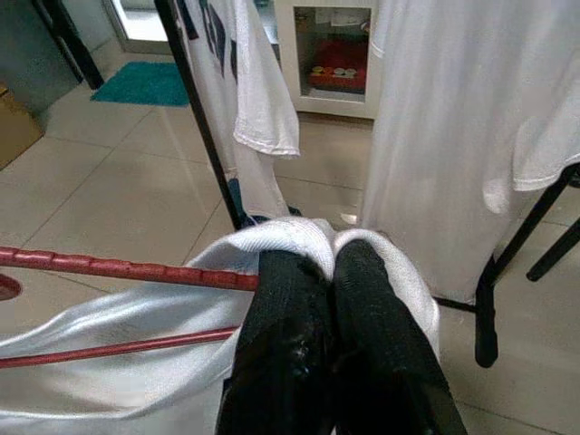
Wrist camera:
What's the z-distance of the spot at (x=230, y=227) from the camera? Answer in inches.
It's 42.9in away.

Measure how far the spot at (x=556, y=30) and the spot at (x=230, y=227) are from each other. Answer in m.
They're about 0.869m apart.

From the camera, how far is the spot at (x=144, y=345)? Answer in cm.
It's roughly 13.9cm from the lens.

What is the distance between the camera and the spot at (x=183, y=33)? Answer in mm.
About 647mm.

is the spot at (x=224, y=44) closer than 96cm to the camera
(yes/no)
yes

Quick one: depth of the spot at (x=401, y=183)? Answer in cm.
The depth is 78.5cm.

